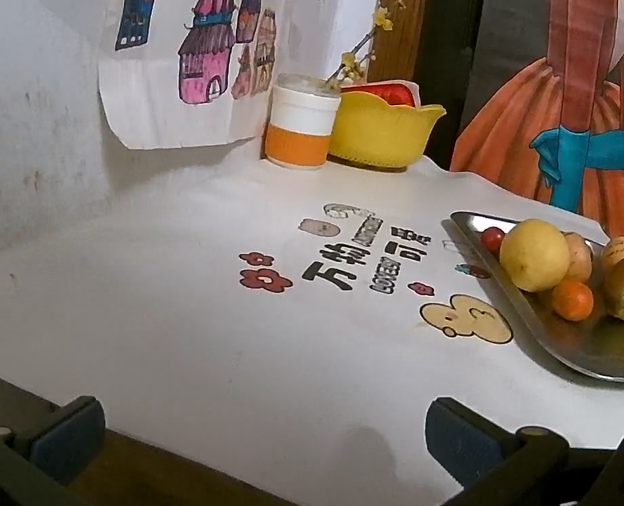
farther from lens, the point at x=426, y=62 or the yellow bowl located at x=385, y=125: point at x=426, y=62
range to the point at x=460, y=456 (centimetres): 11.5
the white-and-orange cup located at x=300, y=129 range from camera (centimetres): 58.1
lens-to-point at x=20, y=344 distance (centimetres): 18.1
